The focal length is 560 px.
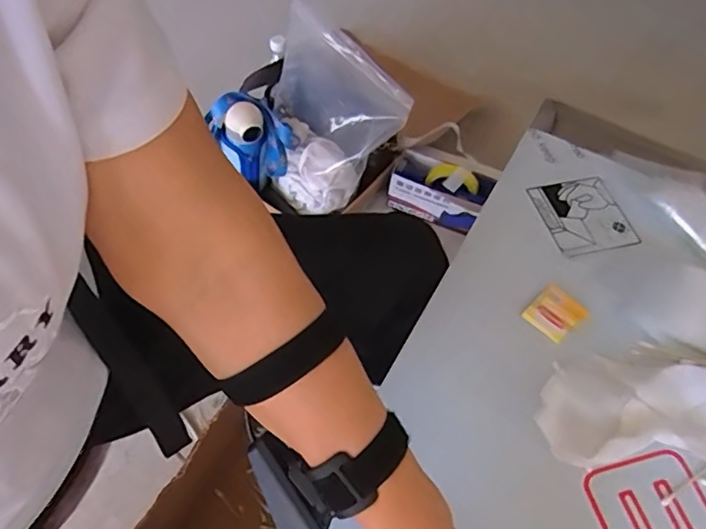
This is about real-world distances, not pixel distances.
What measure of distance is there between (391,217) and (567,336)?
197 millimetres

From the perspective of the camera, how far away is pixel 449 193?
3.429ft

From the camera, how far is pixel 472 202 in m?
1.04

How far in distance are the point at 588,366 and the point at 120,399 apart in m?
0.38

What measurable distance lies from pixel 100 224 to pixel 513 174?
473mm

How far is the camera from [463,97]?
4.295 ft

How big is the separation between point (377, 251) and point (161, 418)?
9.92 inches

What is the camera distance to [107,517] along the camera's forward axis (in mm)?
768

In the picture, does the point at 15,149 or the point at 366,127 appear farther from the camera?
the point at 366,127

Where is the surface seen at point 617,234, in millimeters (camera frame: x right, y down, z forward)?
(271, -31, 569)

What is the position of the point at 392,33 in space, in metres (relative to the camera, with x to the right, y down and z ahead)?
(0.102, -0.604, 1.450)

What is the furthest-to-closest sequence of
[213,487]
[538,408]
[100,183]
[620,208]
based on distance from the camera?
[213,487] → [620,208] → [538,408] → [100,183]

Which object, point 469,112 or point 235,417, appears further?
point 469,112

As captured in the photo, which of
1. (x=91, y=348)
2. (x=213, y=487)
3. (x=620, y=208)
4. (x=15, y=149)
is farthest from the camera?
(x=213, y=487)

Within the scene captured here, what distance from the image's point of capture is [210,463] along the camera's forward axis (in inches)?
33.09

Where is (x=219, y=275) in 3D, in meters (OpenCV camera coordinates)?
(-0.068, 0.005, 0.283)

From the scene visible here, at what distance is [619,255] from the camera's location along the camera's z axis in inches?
21.69

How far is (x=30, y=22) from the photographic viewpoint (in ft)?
0.57

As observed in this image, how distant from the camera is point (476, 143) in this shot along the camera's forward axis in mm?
1277

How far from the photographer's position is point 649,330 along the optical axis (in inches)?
19.76

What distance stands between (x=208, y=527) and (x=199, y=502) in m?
0.04

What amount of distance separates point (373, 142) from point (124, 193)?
31.13 inches

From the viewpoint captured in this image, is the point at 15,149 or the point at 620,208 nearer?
the point at 15,149
